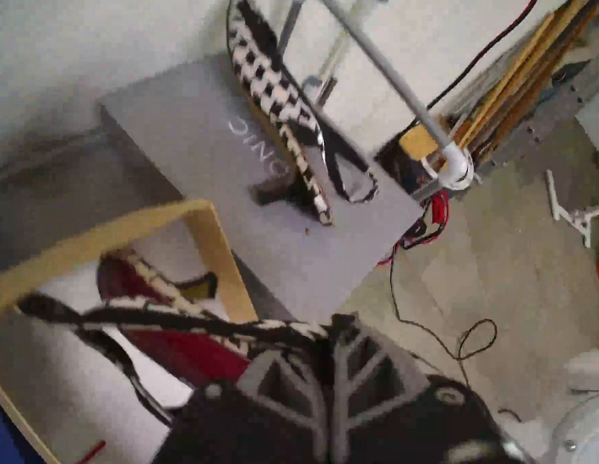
How far away from the viewer does the surface at (371, 311) sit? Reply in plain English.

The surface at (371, 311) is at a depth of 1.42 m.

Which is farther from the spot the photo was taken from, the surface at (397, 117) or the surface at (406, 169)? Reply in plain English.

Of the pair the surface at (397, 117) and the surface at (406, 169), the one farther out is the surface at (406, 169).

From the camera, how far is the surface at (479, 0)? Reply in plain English.

The camera is separated from the surface at (479, 0) by 0.67 m.

how far is the surface at (164, 57) from the surface at (502, 139) in real life
Reply in plain English.

Straight-line distance, the surface at (502, 139) to the surface at (164, 57): 1.91 m.

So how far away from us is the surface at (502, 139) in this picture? Reply in plain English.

From the lens, the surface at (502, 139) is about 1.73 m away.

